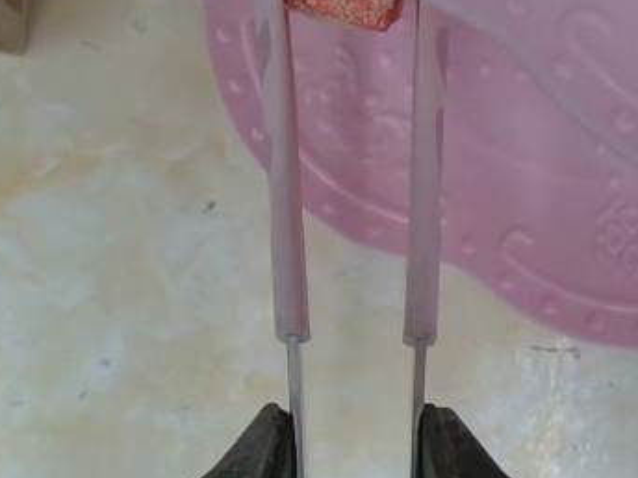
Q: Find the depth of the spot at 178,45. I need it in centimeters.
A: It's 22.4 centimeters away.
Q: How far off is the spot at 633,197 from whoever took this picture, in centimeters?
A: Somewhere near 21.2 centimeters.
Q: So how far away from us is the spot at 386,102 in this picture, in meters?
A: Roughly 0.211 meters from the viewpoint.
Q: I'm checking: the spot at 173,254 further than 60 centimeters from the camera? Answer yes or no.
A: No
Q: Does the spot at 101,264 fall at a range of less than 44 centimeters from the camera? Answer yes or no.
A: Yes
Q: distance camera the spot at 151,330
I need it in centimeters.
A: Around 23.2 centimeters.
